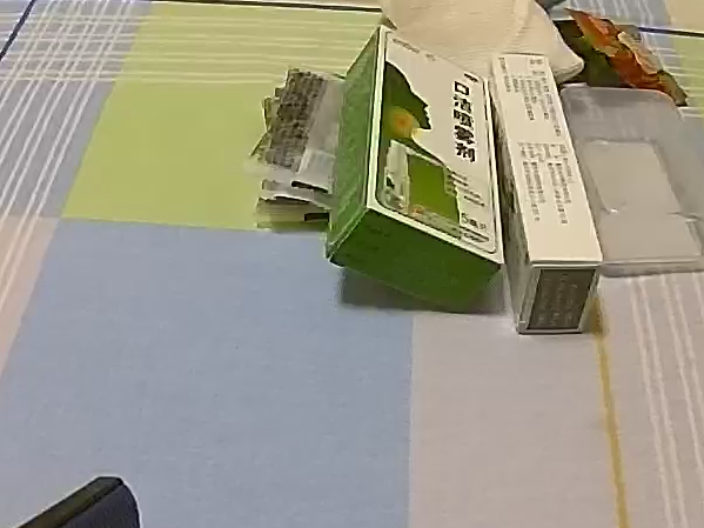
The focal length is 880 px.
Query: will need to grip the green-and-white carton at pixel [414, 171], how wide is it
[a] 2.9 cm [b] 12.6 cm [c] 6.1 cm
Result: c
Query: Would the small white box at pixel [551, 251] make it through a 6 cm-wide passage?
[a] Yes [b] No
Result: a
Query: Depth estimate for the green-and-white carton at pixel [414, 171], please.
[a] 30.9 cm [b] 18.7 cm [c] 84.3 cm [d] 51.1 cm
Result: a
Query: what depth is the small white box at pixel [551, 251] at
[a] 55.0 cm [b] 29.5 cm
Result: b
